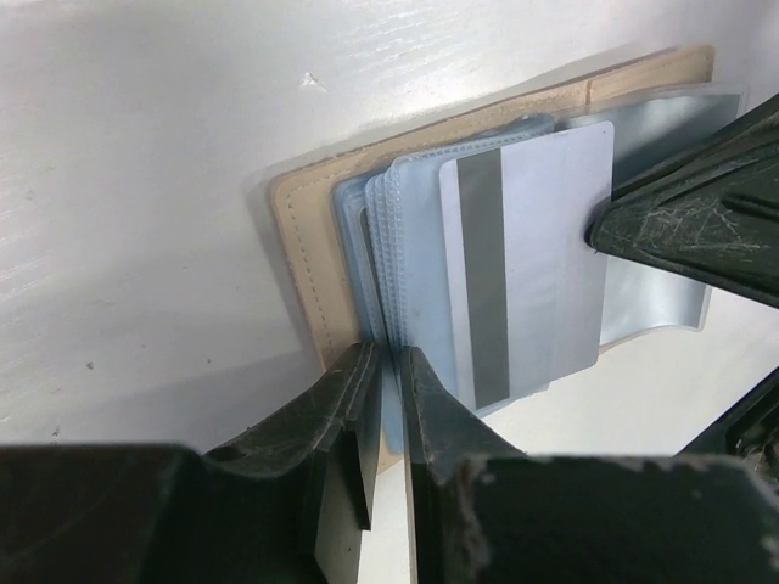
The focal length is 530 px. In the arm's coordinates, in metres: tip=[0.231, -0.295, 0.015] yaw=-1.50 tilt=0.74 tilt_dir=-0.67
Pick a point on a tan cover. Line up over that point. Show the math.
Tan cover: pixel (301, 243)
Where the gripper would land: (371, 342)
Gap right in the image: about -0.021 m
Gap up in the image: about 0.035 m
Image right, in the arm's axes = (cos(yaw), sin(yaw)) = (cos(-1.50), sin(-1.50)) = (0.071, -0.997)
Image up, in the arm's axes = (-sin(yaw), cos(yaw)) = (0.997, 0.071)
Move = gap right * image right + gap up * image up = -0.021 * (0.071, -0.997) + 0.035 * (0.997, 0.071) = (0.033, 0.023) m
Target = tip + move = (0.231, -0.295) + (0.033, 0.023) = (0.264, -0.272) m
Length of the move = sqrt(0.033^2 + 0.023^2) = 0.040 m
Lined up to begin with (within 0.02 m)? 0.040 >= 0.02, so no
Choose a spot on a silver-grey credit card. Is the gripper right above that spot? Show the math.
Silver-grey credit card: pixel (545, 269)
Where the gripper would land: (371, 342)
Gap right in the image: about 0.052 m
Gap up in the image: about 0.019 m
Image right, in the arm's axes = (cos(yaw), sin(yaw)) = (cos(-1.50), sin(-1.50)) = (0.071, -0.997)
Image up, in the arm's axes = (-sin(yaw), cos(yaw)) = (0.997, 0.071)
Move = gap right * image right + gap up * image up = 0.052 * (0.071, -0.997) + 0.019 * (0.997, 0.071) = (0.023, -0.050) m
Target = tip + move = (0.231, -0.295) + (0.023, -0.050) = (0.254, -0.345) m
Length of the move = sqrt(0.023^2 + (-0.050)^2) = 0.055 m
Lined up (within 0.02 m)? 0.055 >= 0.02, so no
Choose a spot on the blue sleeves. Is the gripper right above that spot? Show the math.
Blue sleeves: pixel (419, 207)
Where the gripper would land: (371, 342)
Gap right in the image: about 0.008 m
Gap up in the image: about 0.043 m
Image right, in the arm's axes = (cos(yaw), sin(yaw)) = (cos(-1.50), sin(-1.50)) = (0.071, -0.997)
Image up, in the arm's axes = (-sin(yaw), cos(yaw)) = (0.997, 0.071)
Move = gap right * image right + gap up * image up = 0.008 * (0.071, -0.997) + 0.043 * (0.997, 0.071) = (0.043, -0.005) m
Target = tip + move = (0.231, -0.295) + (0.043, -0.005) = (0.274, -0.300) m
Length of the move = sqrt(0.043^2 + (-0.005)^2) = 0.043 m
Lined up (within 0.02 m)? 0.043 >= 0.02, so no
